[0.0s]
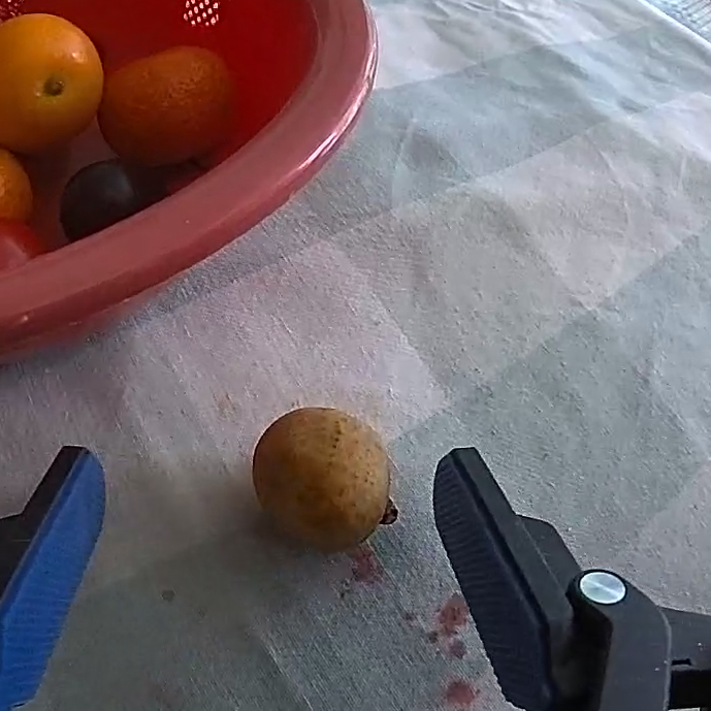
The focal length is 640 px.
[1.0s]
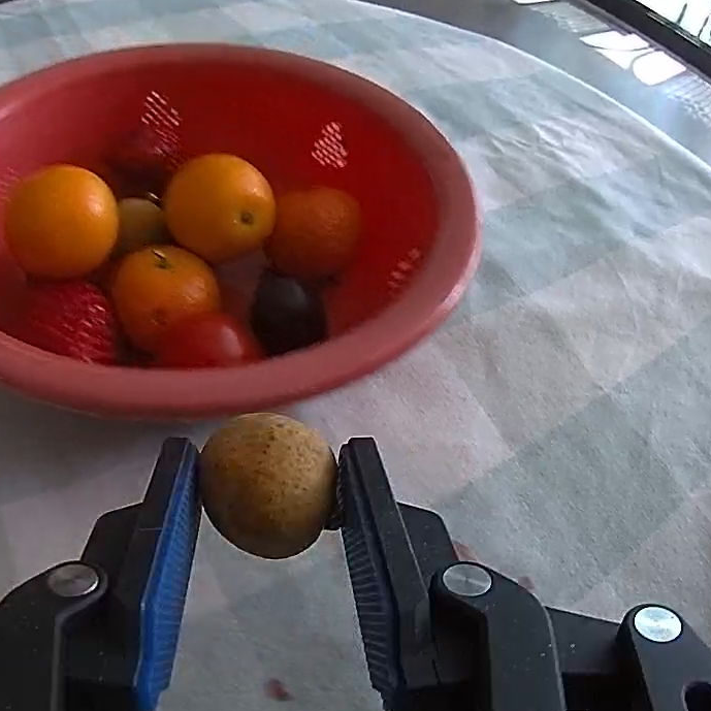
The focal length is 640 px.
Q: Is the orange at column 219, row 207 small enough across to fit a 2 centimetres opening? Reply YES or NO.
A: NO
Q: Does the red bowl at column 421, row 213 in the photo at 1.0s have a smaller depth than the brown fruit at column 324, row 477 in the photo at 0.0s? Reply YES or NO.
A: NO
